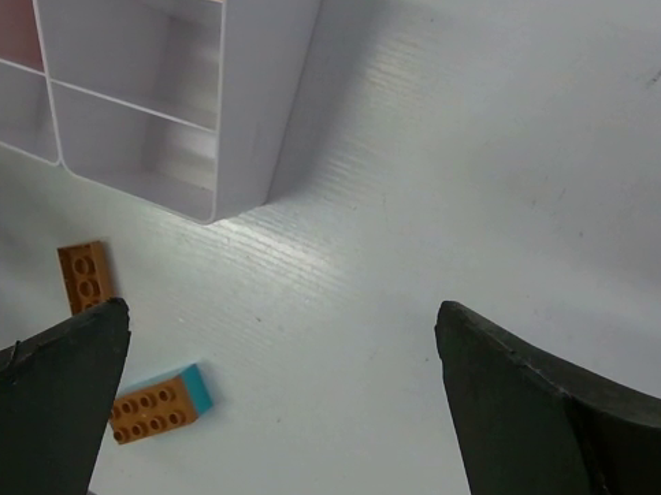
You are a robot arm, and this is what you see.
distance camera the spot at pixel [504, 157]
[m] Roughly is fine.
It's about 0.29 metres away.
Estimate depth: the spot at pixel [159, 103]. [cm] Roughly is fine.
I'd estimate 33 centimetres.
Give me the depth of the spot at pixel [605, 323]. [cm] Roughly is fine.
29 centimetres, roughly.
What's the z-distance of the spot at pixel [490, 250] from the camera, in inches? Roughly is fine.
Maybe 12 inches.
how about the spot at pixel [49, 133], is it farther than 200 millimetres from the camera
Yes.
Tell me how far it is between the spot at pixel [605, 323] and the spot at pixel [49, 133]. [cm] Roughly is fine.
~37 centimetres
